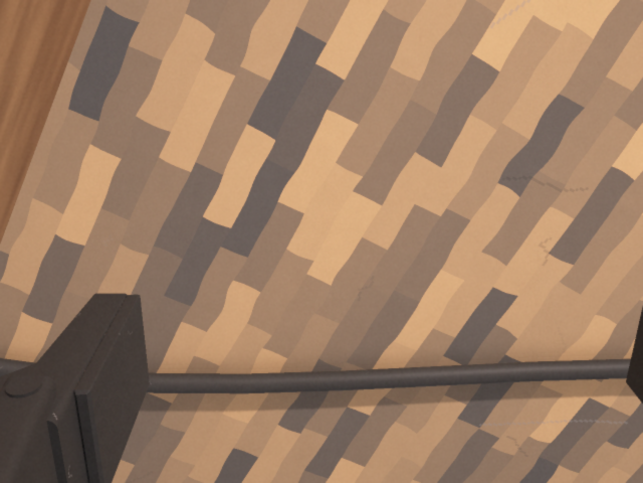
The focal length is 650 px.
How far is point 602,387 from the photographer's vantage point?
0.200 m

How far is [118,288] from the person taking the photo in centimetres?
18.0

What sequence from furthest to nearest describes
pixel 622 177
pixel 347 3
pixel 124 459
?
pixel 124 459 > pixel 622 177 > pixel 347 3

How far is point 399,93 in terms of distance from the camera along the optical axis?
161 mm

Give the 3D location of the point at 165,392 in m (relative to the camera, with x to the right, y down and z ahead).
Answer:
(-0.045, 0.044, 0.188)

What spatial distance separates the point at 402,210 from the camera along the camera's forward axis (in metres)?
0.174

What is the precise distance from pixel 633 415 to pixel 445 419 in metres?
0.060

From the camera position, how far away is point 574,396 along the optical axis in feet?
0.659

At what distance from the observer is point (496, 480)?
0.214 meters

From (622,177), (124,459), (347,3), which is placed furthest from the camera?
(124,459)

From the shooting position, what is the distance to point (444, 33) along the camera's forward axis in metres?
0.156

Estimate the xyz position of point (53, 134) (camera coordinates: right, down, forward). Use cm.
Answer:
(-6.7, -2.7, 16.2)

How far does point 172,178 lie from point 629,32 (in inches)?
4.66

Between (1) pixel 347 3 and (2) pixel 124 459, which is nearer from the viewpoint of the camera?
(1) pixel 347 3

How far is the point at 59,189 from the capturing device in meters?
0.168

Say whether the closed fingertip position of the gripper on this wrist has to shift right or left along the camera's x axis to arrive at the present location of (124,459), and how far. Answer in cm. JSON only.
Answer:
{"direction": "left", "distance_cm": 7.6}

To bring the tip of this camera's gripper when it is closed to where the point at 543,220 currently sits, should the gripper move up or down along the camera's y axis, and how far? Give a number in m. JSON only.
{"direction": "up", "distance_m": 0.025}

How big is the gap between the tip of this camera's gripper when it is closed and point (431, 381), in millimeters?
69

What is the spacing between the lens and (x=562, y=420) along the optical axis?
0.671ft

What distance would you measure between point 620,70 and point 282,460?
14.9cm

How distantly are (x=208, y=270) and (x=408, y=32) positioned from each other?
0.081 m

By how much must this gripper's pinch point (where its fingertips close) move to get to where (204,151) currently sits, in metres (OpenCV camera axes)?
(-0.044, -0.042, 0.038)

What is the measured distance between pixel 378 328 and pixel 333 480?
5.8 centimetres

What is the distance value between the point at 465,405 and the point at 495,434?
16mm

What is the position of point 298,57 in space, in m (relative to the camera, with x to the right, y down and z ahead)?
(-0.005, -0.044, 0.157)

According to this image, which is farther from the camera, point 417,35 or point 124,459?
point 124,459
